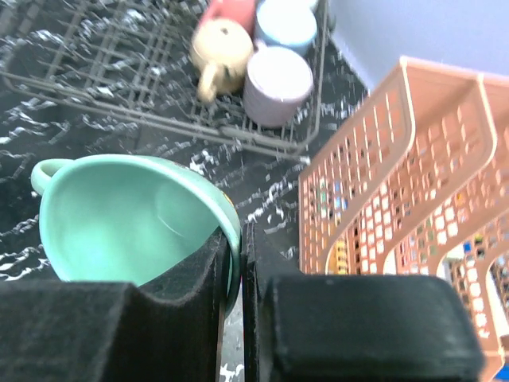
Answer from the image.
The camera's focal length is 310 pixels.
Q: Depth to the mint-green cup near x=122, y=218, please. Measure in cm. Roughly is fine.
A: 17
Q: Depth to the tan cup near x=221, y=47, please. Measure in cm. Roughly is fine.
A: 46
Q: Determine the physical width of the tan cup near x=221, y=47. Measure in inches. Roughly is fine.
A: 4
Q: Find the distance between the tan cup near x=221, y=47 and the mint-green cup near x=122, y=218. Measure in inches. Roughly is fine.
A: 15
